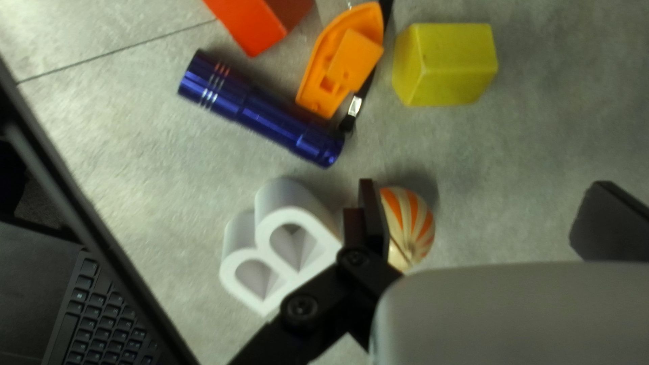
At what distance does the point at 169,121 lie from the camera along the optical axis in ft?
0.646

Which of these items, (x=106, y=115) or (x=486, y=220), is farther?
(x=486, y=220)

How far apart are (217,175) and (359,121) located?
9.1cm

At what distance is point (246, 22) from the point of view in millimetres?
166

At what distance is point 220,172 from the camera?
214mm

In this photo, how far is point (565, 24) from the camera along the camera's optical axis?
21.5 cm

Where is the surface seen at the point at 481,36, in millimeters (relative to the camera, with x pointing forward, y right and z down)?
(177, 77, -72)

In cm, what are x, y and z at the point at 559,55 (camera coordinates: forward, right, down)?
(22.3, 14.5, -8.0)

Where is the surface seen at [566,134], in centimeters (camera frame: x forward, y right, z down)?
(24.7, 16.5, -3.4)

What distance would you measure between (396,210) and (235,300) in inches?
5.21

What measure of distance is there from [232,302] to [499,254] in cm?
20.4

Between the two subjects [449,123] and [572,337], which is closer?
[572,337]

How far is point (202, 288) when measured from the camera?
24.4 centimetres

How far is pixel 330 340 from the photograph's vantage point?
0.334 feet

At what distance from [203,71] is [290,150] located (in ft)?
0.190

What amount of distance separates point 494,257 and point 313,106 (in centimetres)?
18.9

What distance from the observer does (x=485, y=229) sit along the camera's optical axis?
0.268 m

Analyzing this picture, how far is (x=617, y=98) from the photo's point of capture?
243 millimetres

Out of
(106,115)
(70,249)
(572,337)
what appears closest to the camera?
(572,337)

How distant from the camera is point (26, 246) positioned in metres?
0.395

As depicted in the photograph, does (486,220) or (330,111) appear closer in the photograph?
(330,111)

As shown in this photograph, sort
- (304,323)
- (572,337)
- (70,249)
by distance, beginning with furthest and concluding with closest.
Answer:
(70,249) > (304,323) > (572,337)

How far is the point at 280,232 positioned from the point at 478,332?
0.473 ft
